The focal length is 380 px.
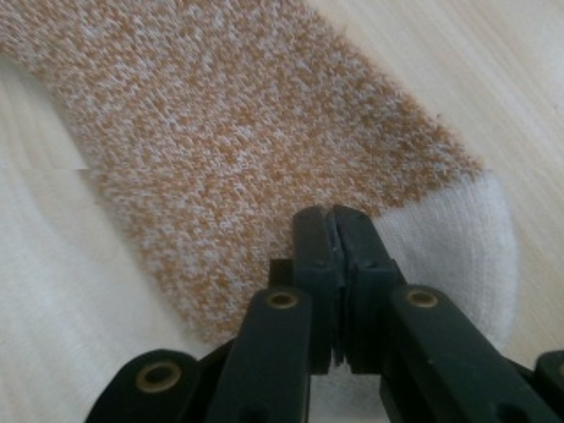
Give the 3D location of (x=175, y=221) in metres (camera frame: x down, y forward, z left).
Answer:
(0.003, 0.139, 0.038)

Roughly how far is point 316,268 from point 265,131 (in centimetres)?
7.2

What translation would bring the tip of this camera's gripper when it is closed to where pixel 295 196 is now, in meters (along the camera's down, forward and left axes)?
(-0.011, 0.015, 0.007)

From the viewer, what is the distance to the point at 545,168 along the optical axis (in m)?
0.141

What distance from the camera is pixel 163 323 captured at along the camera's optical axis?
5.20 inches

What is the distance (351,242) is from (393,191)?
0.061m

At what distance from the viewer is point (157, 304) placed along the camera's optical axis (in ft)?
0.438

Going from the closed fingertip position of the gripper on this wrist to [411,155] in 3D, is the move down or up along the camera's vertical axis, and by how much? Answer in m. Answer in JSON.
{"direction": "up", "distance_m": 0.027}

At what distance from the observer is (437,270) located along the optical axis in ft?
0.397

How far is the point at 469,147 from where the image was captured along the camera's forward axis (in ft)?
0.472

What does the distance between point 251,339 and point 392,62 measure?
13.2 cm

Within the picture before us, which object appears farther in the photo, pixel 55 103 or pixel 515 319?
pixel 55 103

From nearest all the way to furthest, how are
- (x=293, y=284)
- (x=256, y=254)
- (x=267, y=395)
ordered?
(x=267, y=395) < (x=293, y=284) < (x=256, y=254)

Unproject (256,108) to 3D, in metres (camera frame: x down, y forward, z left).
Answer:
(-0.038, 0.140, 0.009)

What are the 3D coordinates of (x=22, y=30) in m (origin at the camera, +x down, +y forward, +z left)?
(-0.071, 0.152, 0.102)

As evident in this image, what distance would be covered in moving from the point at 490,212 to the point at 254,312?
0.349 feet

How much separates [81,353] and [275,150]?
95 mm

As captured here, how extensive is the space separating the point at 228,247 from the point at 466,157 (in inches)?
3.66

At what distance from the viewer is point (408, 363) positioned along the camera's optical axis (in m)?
0.061

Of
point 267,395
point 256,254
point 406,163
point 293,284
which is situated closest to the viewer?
point 267,395

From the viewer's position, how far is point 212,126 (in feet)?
0.450

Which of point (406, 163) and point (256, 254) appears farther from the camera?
point (406, 163)

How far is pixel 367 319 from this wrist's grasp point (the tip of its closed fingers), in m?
0.038

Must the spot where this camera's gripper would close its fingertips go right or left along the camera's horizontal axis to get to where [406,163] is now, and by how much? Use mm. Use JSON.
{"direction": "right", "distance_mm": 34}

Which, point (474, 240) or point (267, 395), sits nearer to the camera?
point (267, 395)

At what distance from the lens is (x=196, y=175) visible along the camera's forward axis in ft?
0.460

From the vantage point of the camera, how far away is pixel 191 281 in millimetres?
134
